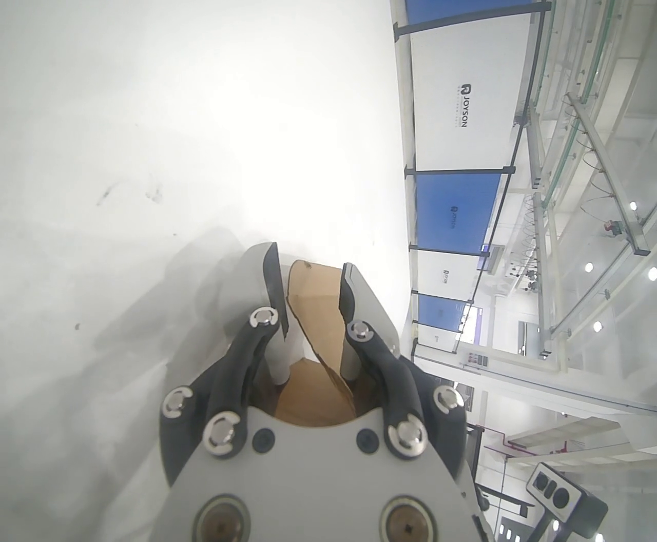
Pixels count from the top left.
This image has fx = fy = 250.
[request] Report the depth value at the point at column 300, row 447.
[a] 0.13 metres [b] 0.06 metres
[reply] [b] 0.06 metres
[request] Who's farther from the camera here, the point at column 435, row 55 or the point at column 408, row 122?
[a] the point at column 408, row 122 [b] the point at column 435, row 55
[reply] [a] the point at column 408, row 122
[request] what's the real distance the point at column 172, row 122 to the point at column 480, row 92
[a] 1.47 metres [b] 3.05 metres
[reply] [b] 3.05 metres
